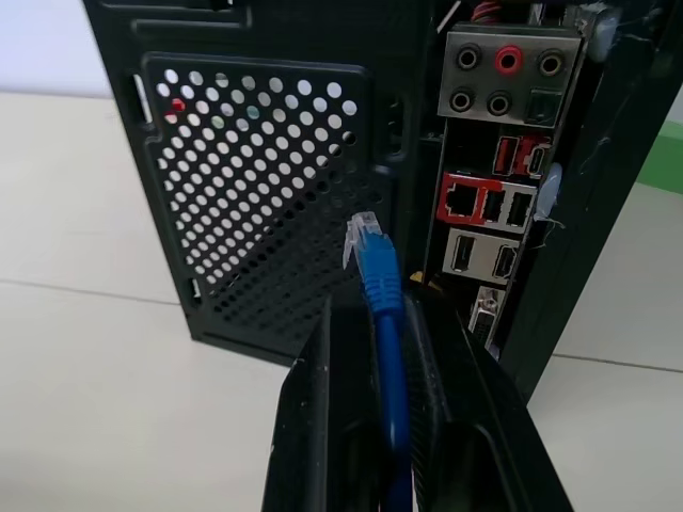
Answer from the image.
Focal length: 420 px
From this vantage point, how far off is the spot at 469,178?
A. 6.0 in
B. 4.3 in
A

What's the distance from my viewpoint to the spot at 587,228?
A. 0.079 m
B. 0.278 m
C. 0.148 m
C

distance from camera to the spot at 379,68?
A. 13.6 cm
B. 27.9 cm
A

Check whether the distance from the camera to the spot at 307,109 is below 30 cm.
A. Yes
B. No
A

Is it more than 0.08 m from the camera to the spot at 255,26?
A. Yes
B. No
A

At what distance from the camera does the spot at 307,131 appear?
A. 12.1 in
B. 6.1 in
B

